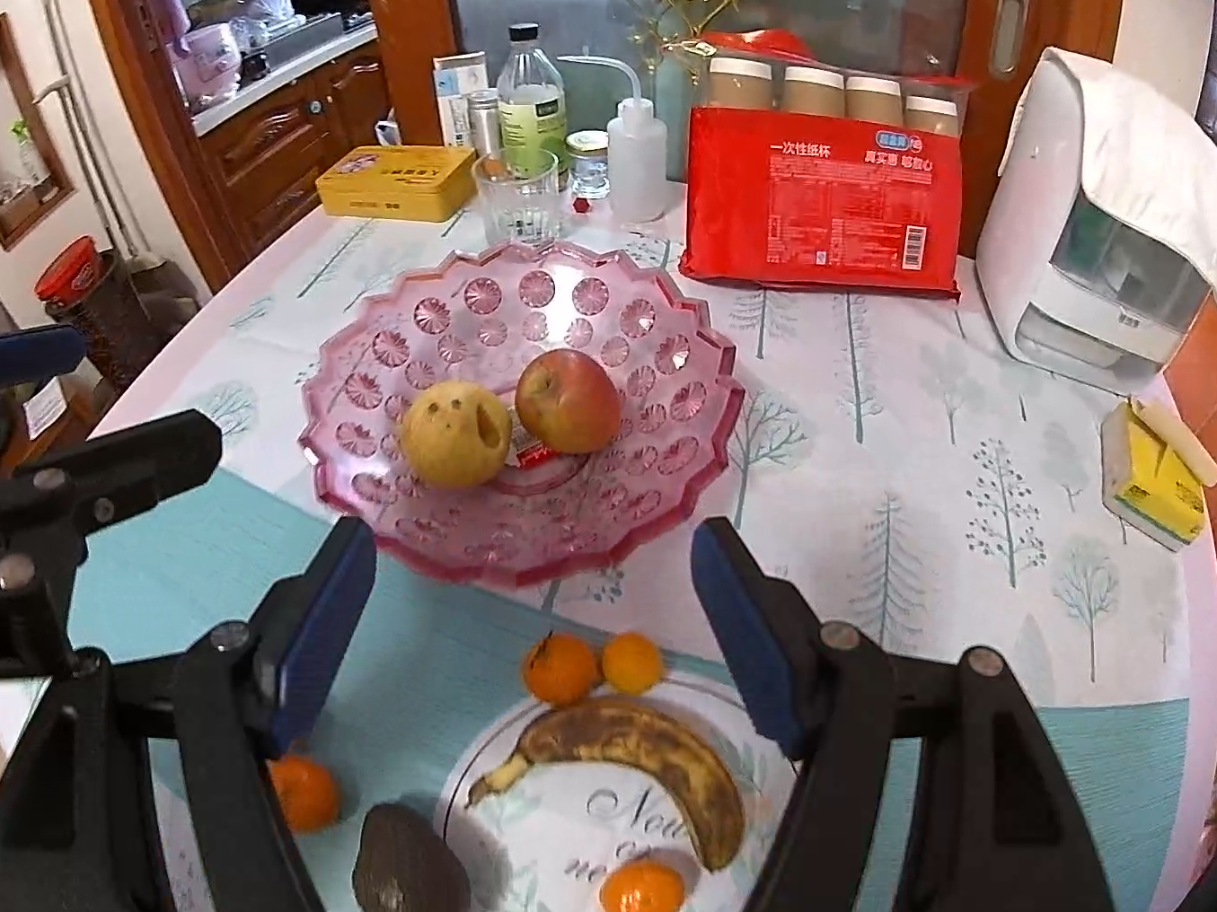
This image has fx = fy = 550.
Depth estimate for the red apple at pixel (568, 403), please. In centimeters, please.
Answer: 33.6 cm.
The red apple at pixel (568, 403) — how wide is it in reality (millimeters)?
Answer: 73 mm.
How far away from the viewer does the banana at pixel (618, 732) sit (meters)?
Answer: 0.226 m.
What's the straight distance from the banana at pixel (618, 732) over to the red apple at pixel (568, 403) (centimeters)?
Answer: 19.3 cm.
